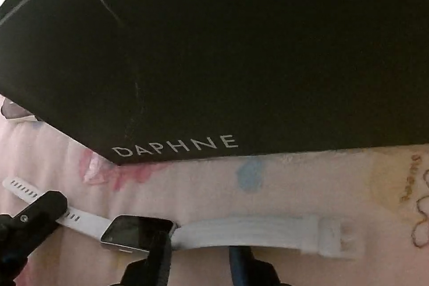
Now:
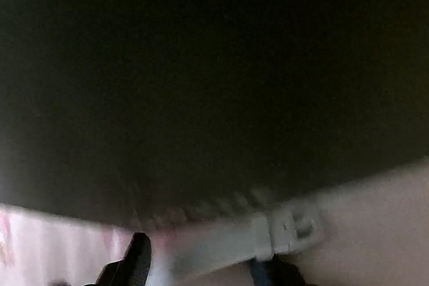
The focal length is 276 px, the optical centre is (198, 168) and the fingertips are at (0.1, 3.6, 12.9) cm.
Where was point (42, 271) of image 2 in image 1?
[8, 190]
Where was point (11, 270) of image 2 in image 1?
out of view
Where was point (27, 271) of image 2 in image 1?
out of view
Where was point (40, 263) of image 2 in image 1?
[7, 183]
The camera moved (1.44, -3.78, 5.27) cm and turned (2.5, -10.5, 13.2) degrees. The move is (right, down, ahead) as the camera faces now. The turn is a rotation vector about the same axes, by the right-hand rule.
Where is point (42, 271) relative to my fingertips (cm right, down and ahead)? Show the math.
Match in image 1: (8, 190)
Lens distortion: too large to triangulate
Depth by eye: about 19.4 cm
Right of the camera: about -13.2 cm
Down from the camera: about 8.7 cm
From the fingertips = (right, down, depth) - fingertips = (-13.2, 8.7, 19.4) - (0.1, 3.6, 12.9) = (-13.3, 5.1, 6.5) cm
Between the fingers? no
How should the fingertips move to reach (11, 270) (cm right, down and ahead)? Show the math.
Match in image 1: out of view, so can't triangulate
Depth by eye: about 22.6 cm
Right of the camera: about -19.7 cm
Down from the camera: about 10.8 cm
From the fingertips = (right, down, depth) - fingertips = (-19.7, 10.8, 22.6) - (0.1, 3.6, 12.9) = (-19.8, 7.2, 9.7) cm
Between the fingers? no
